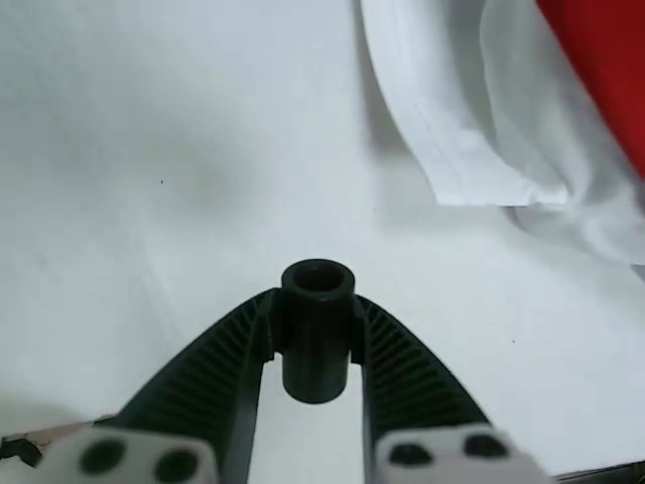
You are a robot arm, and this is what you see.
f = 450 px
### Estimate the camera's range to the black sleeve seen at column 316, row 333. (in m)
0.128 meters.

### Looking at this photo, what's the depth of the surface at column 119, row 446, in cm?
7.4 centimeters.

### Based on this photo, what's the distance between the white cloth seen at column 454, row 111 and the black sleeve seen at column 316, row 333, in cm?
10.4 centimeters.

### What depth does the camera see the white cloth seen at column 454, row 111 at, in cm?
17.7 centimeters.

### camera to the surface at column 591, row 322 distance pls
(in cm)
21.2 centimeters.

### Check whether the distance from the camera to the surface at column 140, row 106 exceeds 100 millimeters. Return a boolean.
True

